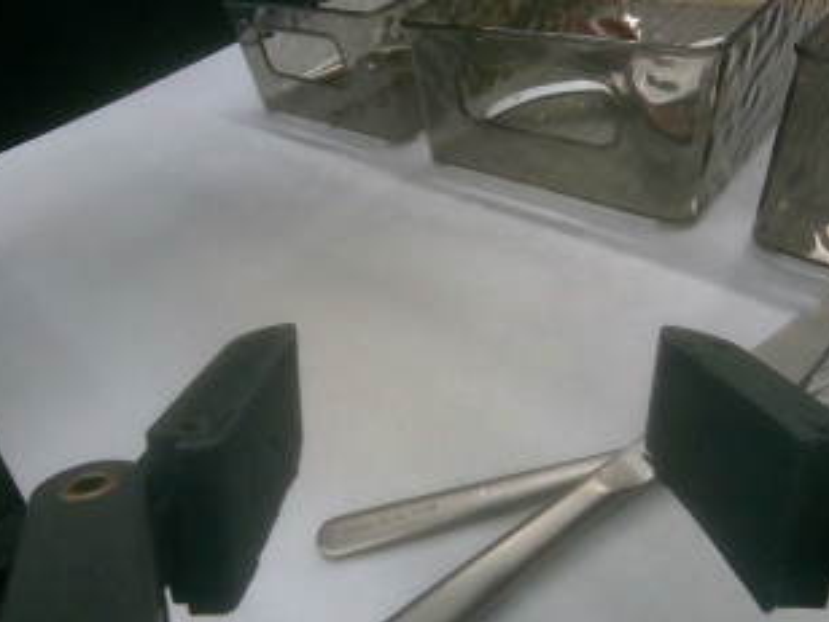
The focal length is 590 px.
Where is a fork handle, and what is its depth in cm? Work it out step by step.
Position in the image: (364, 531)
Endpoints: (317, 543), (600, 465)
Span in pixels = √((600 - 317)² + (543 - 465)²) = 294 px
Real span ≈ 8.9 cm
Depth = focal length · real span / span in pixels = 590 · 8.9 / 294 = 17.9 cm
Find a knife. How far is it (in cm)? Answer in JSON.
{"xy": [431, 620], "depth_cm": 15.2}
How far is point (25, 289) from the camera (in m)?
0.317
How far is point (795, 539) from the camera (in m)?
0.068
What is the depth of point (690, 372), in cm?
8.6
